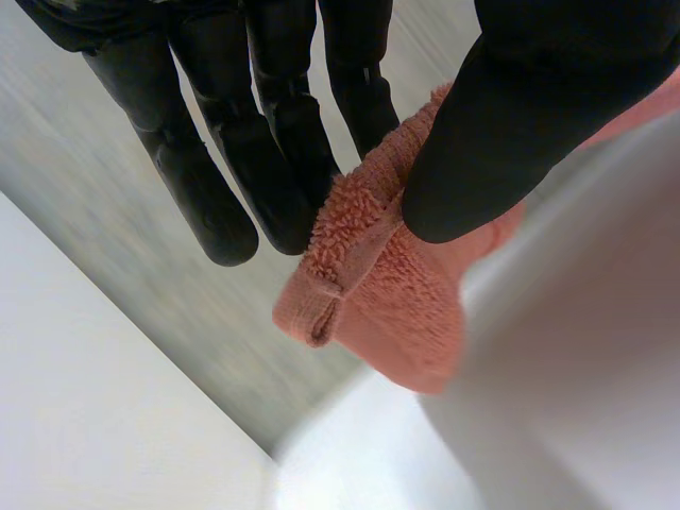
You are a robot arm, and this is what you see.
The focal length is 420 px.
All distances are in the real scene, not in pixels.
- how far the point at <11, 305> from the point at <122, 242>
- 177 millimeters
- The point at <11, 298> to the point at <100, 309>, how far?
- 116 millimeters
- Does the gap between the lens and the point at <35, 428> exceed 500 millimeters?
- No
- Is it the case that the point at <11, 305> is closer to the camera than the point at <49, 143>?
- Yes
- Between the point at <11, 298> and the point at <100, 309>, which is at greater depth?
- The point at <100, 309>
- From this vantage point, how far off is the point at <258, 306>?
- 624 millimeters
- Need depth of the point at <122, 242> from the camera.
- 584 millimeters
